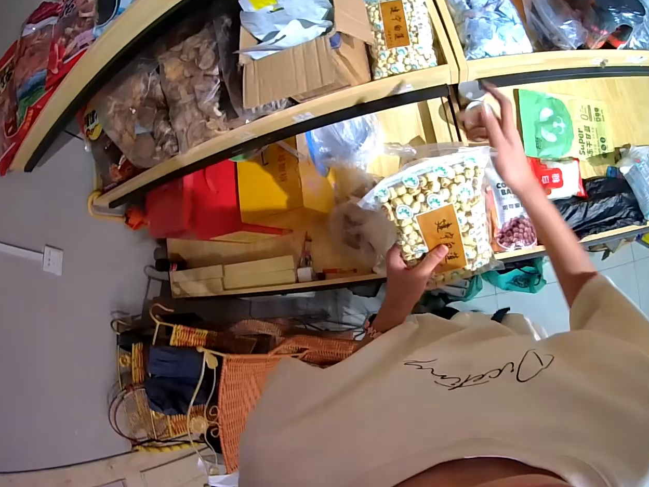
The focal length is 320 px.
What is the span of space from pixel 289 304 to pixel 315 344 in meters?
0.78

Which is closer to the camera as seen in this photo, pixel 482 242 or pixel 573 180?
pixel 482 242

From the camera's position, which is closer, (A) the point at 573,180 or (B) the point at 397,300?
(B) the point at 397,300

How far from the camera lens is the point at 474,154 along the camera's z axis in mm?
323

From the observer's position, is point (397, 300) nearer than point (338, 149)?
Yes

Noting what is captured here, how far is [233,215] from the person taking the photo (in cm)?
85.6

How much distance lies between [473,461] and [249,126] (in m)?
0.69

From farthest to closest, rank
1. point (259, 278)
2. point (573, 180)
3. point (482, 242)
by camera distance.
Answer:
point (259, 278)
point (573, 180)
point (482, 242)

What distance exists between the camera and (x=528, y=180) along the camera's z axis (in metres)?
0.33

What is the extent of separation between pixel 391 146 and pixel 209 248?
78.7 centimetres

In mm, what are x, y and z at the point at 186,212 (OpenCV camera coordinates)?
(-422, -89, 906)

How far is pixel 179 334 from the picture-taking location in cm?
91.3

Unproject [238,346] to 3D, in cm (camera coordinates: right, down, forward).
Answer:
(-33.0, 38.5, 112.8)

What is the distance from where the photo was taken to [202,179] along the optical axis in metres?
0.91

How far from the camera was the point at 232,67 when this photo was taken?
1.675 feet

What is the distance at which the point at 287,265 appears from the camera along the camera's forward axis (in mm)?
1047

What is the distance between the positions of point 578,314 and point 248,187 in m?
0.77

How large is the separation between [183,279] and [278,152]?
2.365ft

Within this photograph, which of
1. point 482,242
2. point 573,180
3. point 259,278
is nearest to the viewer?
point 482,242

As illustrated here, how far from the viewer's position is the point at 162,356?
85.7 cm

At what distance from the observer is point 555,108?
725mm

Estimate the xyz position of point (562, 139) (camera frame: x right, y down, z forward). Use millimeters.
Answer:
(702, -308, 717)

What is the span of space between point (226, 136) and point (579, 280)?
73.7 cm
